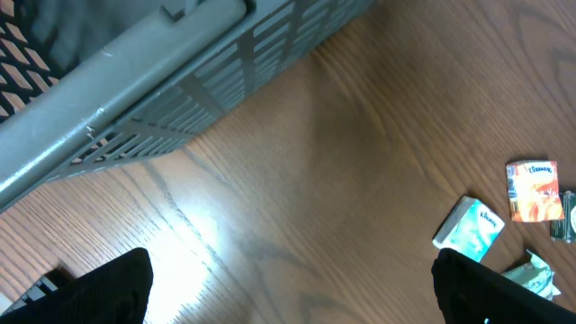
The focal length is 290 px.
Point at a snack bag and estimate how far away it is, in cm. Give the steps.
Location: (533, 175)
Edge pixels: (531, 161), (537, 221)
Span in the image = sqrt((537 - 531)**2 + (221 - 161)**2) = 60 px
Actual span ~ 7.4 cm
Depth = focal length * actual span / span in the image = 290 * 7.4 / 60 = 35.8 cm
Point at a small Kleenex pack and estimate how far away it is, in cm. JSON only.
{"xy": [471, 229], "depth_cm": 34.7}
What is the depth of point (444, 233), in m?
0.360
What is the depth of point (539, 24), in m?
0.390
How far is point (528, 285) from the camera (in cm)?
34.5
